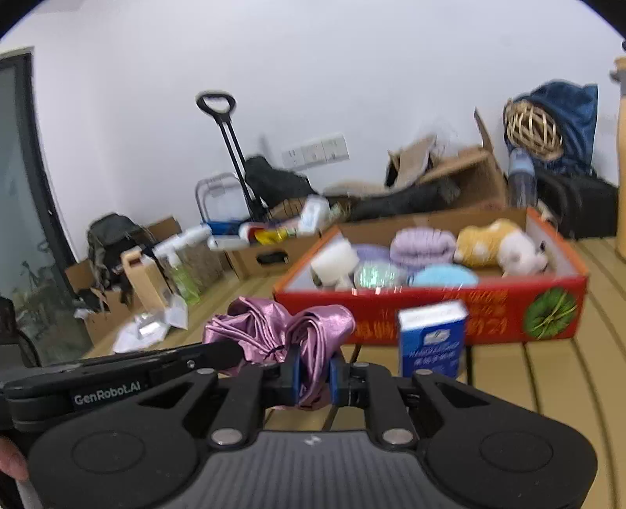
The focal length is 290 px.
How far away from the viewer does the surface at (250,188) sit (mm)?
925 mm
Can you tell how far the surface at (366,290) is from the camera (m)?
0.266 m
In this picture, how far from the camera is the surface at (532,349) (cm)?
21.1 cm
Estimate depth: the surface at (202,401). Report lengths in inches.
2.9 in
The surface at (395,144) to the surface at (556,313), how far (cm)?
85.4 cm
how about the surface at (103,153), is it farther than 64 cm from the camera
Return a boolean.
True
